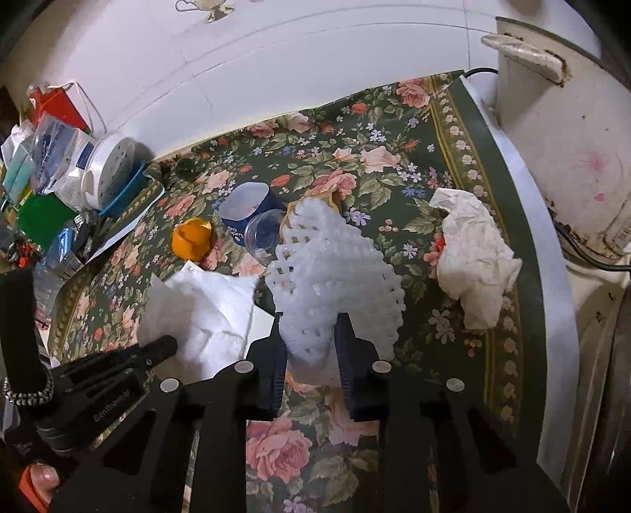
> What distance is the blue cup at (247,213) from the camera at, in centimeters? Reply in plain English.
The blue cup at (247,213) has a depth from the camera of 22.2 cm.
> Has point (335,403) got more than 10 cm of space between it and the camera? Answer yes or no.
Yes.
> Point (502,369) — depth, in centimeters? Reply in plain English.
In camera coordinates, point (502,369) has a depth of 12.2 cm.
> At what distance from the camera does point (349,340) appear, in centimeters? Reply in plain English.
Looking through the camera, point (349,340) is about 9.5 cm away.
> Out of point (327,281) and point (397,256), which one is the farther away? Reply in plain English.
As for point (327,281) and point (397,256), the farther away is point (397,256).
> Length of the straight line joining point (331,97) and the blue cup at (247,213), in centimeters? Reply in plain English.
The distance separating point (331,97) and the blue cup at (247,213) is roughly 23.7 cm.
